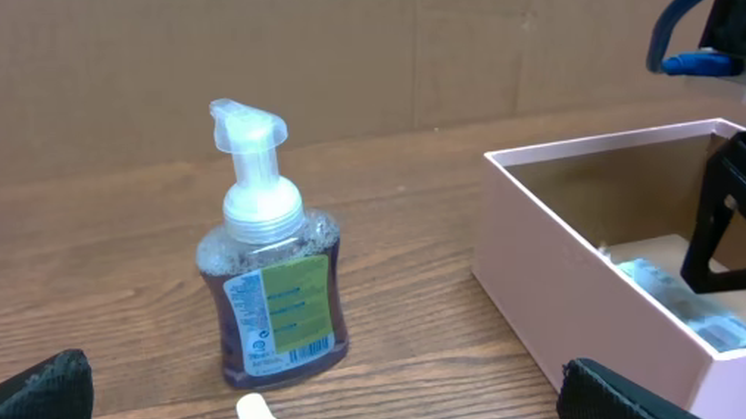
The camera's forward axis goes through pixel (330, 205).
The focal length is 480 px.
Query: What would the camera-frame (x forward, y right, z down) coordinates of the soap pump bottle be, in inches, if you shifted the origin to the gripper's fingertips?
Result: (6.2, -1.3, -0.3)
